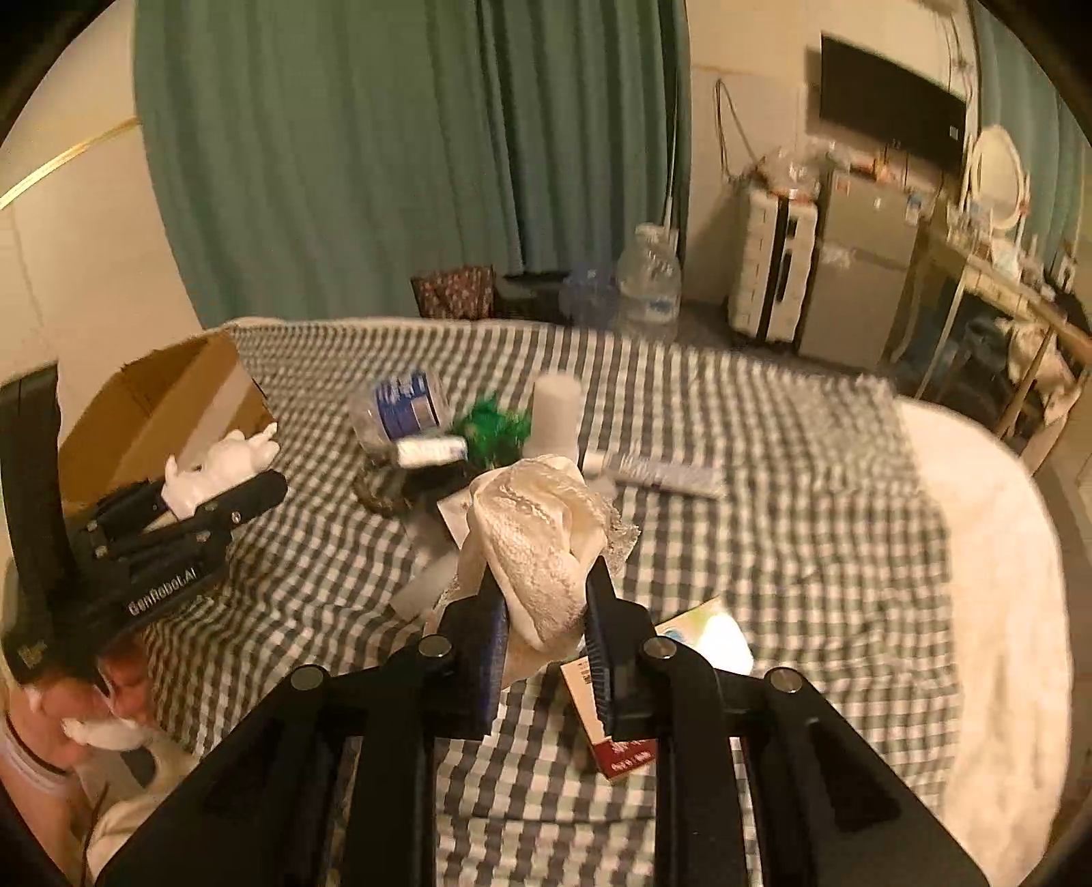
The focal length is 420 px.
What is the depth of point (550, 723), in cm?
21.4
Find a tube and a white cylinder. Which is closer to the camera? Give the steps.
Tube: at (666, 475), depth ≈ 31.9 cm
White cylinder: at (557, 413), depth ≈ 28.1 cm
Comparison: 28.1 < 31.9
Closer: white cylinder
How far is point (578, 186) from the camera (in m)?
1.685
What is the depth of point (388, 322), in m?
0.548
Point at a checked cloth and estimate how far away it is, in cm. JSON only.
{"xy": [785, 533], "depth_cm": 28.5}
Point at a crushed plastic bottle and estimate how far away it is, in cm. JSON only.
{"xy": [400, 410], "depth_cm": 35.6}
